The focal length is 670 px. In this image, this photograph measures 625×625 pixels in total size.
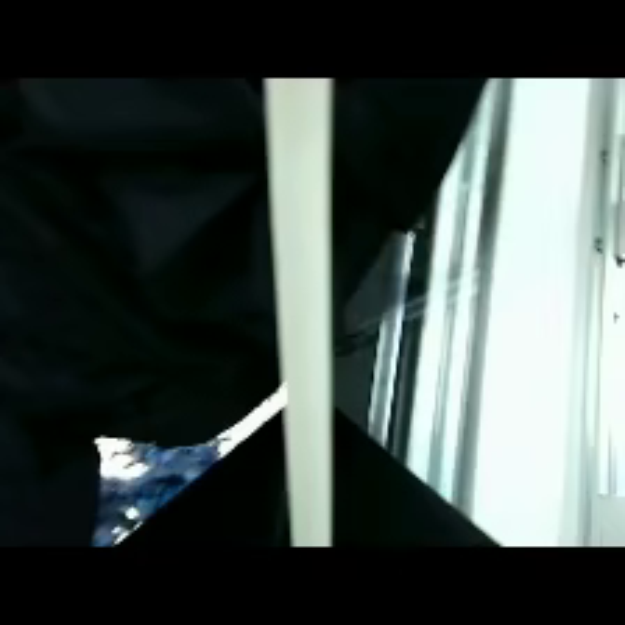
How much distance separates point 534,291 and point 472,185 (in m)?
0.082

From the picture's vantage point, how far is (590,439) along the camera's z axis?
43.7 centimetres

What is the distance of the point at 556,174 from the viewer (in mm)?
469

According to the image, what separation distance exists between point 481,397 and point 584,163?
0.620 ft

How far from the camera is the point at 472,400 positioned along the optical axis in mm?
425

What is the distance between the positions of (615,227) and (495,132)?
10.5 cm

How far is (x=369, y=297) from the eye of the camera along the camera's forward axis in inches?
16.73

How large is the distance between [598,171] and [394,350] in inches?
8.02

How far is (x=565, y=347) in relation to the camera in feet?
1.462

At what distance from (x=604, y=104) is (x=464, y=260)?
0.168 m

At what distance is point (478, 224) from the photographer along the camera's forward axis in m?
0.450

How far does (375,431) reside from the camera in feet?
1.343

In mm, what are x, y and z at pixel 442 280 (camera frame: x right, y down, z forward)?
(98, -28, 437)

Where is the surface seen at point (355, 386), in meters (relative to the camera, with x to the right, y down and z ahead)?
(0.040, 0.039, 0.413)

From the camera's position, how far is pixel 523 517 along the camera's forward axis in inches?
16.40

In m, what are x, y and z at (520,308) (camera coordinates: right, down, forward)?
(0.152, -0.010, 0.444)

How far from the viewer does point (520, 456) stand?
424 millimetres

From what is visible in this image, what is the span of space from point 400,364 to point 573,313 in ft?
0.424
